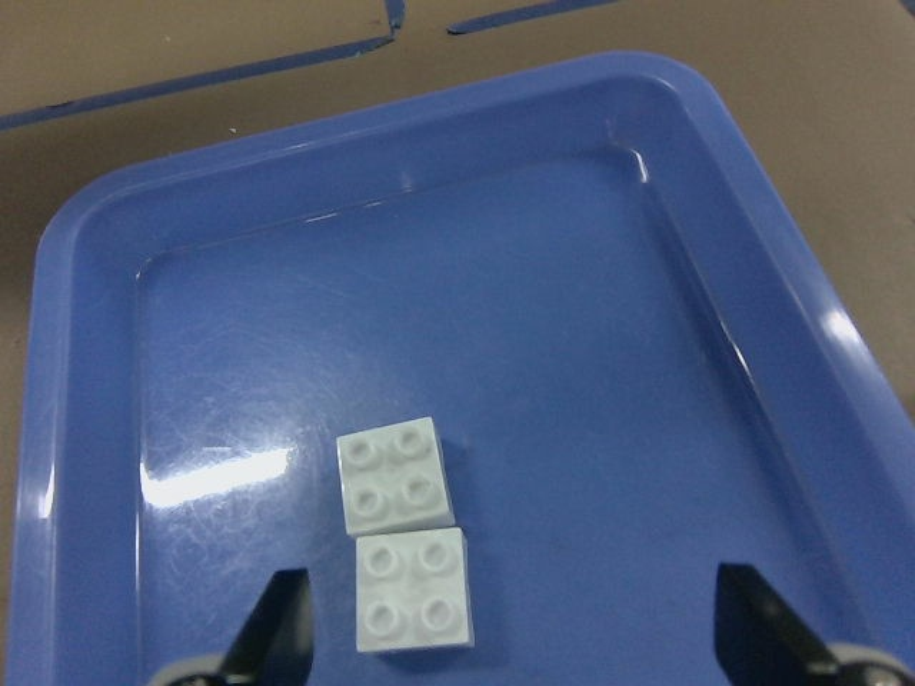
So is the tray at column 551, row 260 left of the fingers, or right of them?

right

What distance is the tray at column 551, row 260 from the camera at, in cm? Number only.

26.3

Gripper frame: the tray at column 551, row 260's up/down offset from the tool axis, in cm? Number only. Use signs: + is down.

-7.8

